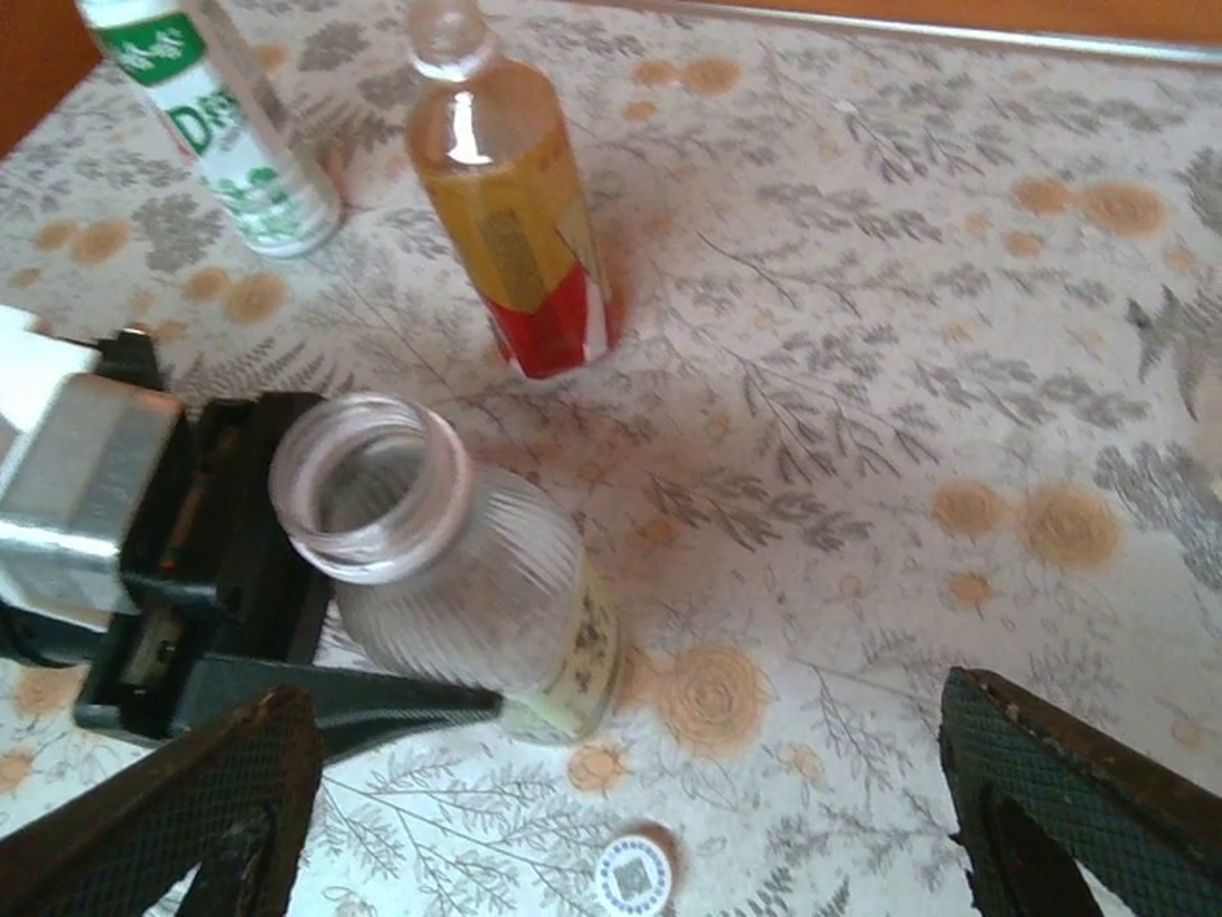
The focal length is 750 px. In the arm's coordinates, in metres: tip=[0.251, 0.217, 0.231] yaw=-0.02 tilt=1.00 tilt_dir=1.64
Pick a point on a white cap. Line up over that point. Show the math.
White cap: at (629, 875)
Where the gripper would land: (709, 833)
Error right in the picture ~ -0.030 m
Error up in the picture ~ -0.015 m
Picture right, in the arm's axes = (cos(yaw), sin(yaw)) = (cos(-0.02), sin(-0.02)) = (1.000, -0.020)
Picture up, in the arm's axes = (-sin(yaw), cos(yaw)) = (0.020, 1.000)
Move = error right * picture right + error up * picture up = -0.030 * (1.000, -0.020) + (-0.015) * (0.020, 1.000) = (-0.030, -0.014) m
Goal = tip + move = (0.251, 0.217) + (-0.030, -0.014) = (0.221, 0.203) m
Length of the move = sqrt((-0.030)**2 + (-0.014)**2) = 0.033 m
Already lined up (within 0.02 m)? 0.033 >= 0.02, so no
